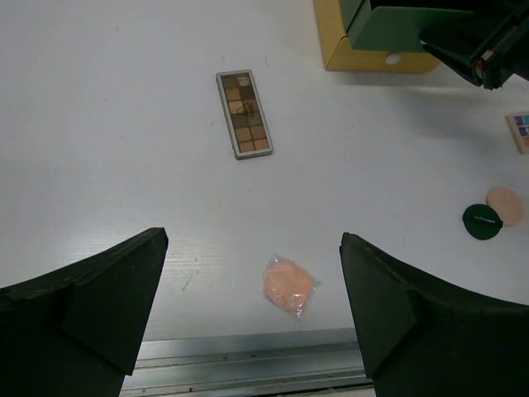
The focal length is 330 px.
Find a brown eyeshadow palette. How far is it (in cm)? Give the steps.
Pixel: (241, 103)
Edges: (226, 118), (261, 109)
Apparent span = √((261 − 226)² + (118 − 109)²) = 36 px
Real span ≈ 5.2 cm
Depth = focal length × real span / apparent span = 330 × 5.2 / 36 = 47.7 cm
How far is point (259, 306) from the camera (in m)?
0.389
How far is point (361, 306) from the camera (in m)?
0.116
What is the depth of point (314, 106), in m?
0.476
